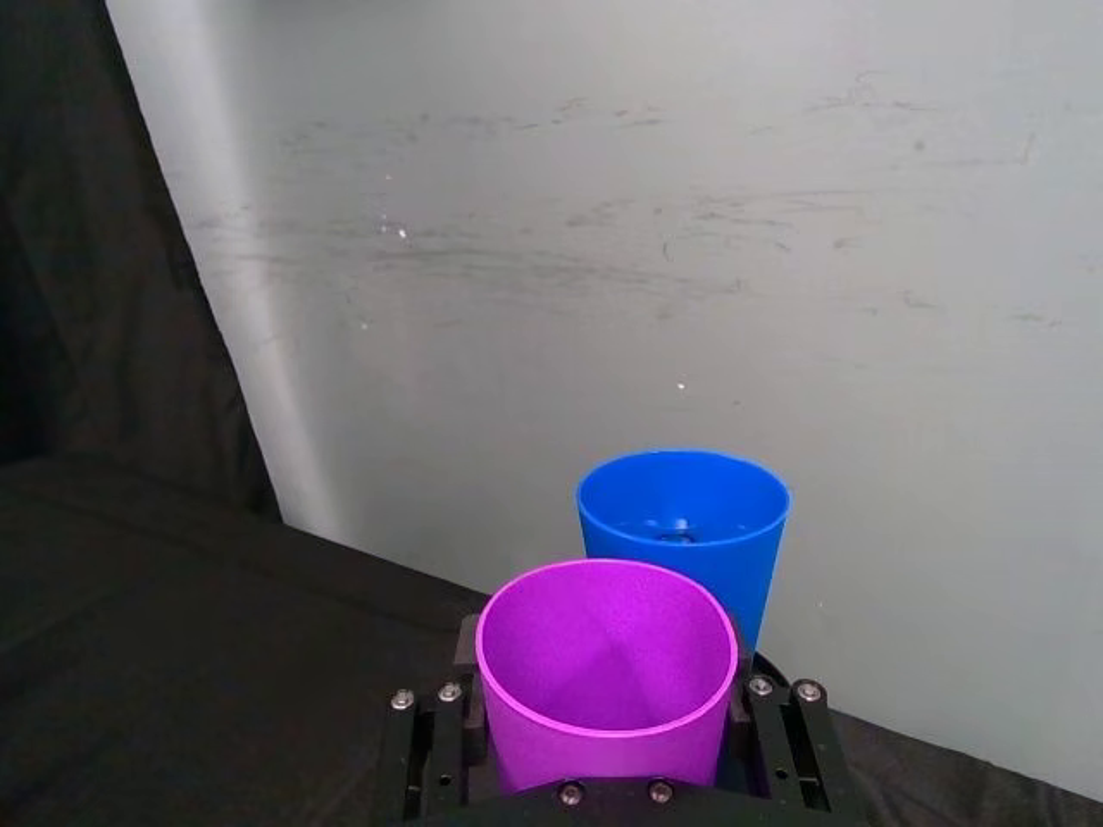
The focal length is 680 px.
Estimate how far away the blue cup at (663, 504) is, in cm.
20.8
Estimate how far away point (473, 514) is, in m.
0.868
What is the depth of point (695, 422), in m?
0.649
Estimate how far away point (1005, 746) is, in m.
0.625
